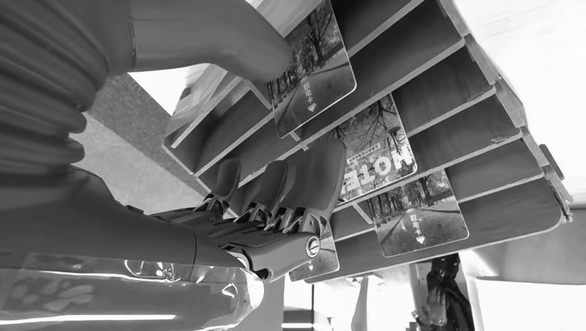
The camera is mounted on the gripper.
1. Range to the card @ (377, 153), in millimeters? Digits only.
143
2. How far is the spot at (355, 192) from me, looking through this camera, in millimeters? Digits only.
148
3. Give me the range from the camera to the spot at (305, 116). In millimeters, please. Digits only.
134
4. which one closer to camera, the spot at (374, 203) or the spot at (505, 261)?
spot at (374, 203)
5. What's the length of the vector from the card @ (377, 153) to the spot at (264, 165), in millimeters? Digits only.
70
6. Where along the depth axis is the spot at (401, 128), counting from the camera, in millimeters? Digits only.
136
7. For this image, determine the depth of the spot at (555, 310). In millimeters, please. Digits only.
331
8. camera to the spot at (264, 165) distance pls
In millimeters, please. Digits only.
182
